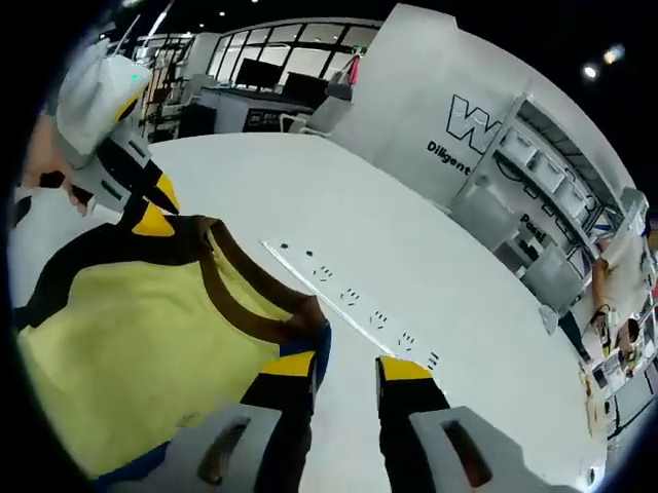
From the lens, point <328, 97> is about 170.2 cm away.
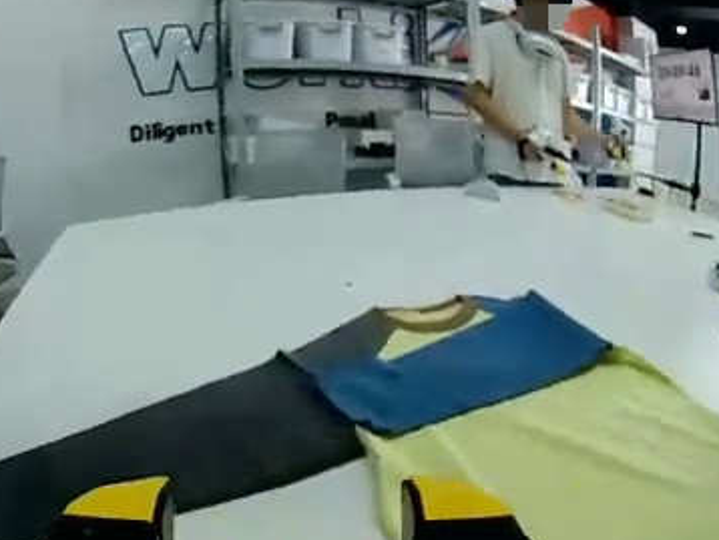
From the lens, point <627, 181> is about 372.1 cm away.
